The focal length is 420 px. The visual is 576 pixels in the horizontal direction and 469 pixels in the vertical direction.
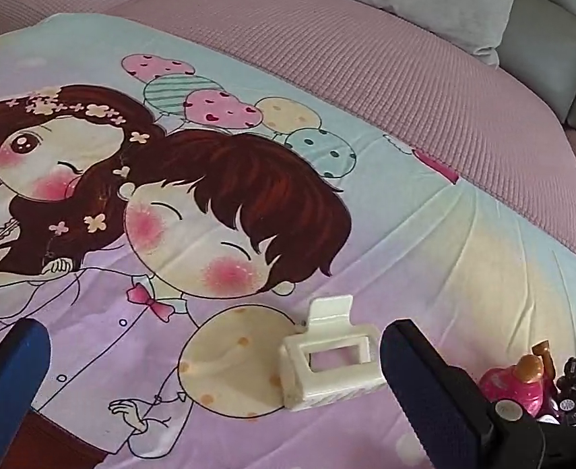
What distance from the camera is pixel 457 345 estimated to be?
238 millimetres

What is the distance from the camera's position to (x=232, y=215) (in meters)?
0.248

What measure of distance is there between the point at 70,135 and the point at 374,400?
0.827 ft

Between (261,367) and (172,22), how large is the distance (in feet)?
1.434

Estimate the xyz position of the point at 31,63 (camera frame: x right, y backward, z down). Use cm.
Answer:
(-22.4, -29.3, -15.2)

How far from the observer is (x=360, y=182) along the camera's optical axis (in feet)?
1.015

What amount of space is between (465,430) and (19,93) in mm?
345

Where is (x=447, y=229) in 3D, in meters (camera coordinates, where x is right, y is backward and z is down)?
(0.124, -0.304, -0.003)

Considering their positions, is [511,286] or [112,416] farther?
[511,286]

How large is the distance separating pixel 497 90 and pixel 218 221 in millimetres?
570

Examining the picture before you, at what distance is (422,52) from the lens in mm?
577

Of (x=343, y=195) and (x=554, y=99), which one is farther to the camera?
(x=554, y=99)

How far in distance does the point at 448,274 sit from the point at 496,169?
218 mm

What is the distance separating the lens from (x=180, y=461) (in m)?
0.155

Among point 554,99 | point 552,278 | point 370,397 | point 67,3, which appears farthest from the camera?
point 554,99

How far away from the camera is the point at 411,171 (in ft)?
1.124

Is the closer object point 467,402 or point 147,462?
point 467,402

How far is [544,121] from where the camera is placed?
607mm

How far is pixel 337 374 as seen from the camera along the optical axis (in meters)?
0.176

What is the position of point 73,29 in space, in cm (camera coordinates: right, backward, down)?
(-22.2, -35.7, -21.9)

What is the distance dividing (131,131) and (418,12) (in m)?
0.628

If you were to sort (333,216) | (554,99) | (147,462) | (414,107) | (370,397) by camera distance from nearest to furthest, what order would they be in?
(147,462)
(370,397)
(333,216)
(414,107)
(554,99)

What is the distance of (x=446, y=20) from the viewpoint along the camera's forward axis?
0.658m
